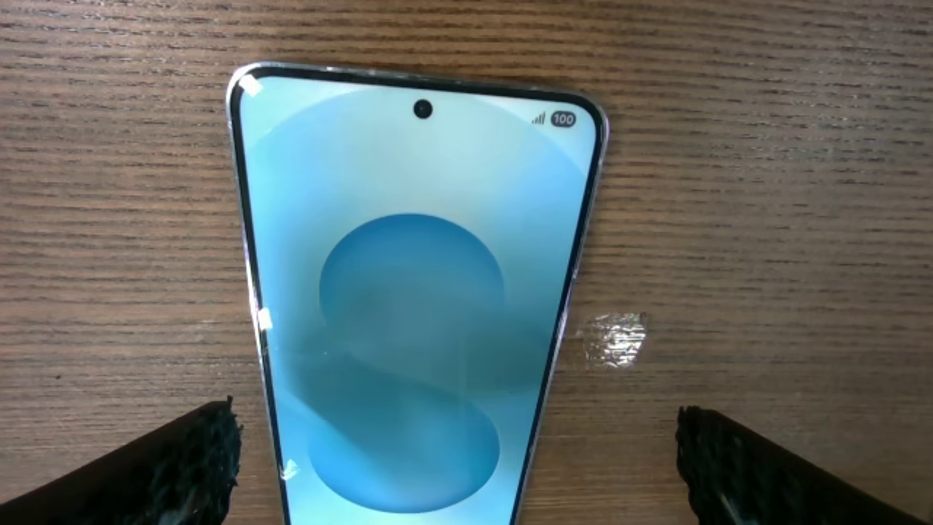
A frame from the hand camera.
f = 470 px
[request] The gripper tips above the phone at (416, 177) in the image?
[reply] no
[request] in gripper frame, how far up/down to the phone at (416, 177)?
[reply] up: 46 mm
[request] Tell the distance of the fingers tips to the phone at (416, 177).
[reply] 52 mm
